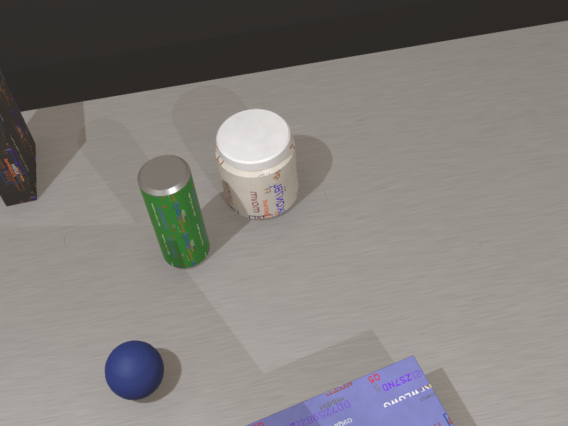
* **distance from camera to the can at 174,210:** 81.0 cm
* **distance from camera to the ball at 134,370:** 76.4 cm
* **direct distance the can at 174,210–the ball at 134,370:** 16.0 cm
* **distance from the spot at 385,45 to the jar at 257,163:** 77.1 cm
* **the jar at 257,163 observed depth:** 85.1 cm
* **the spot at 385,45 z distance from camera:** 154.2 cm
* **the spot at 1,224 vs the spot at 114,361 farther:** the spot at 1,224
* **the spot at 64,374 distance from viewpoint:** 82.7 cm
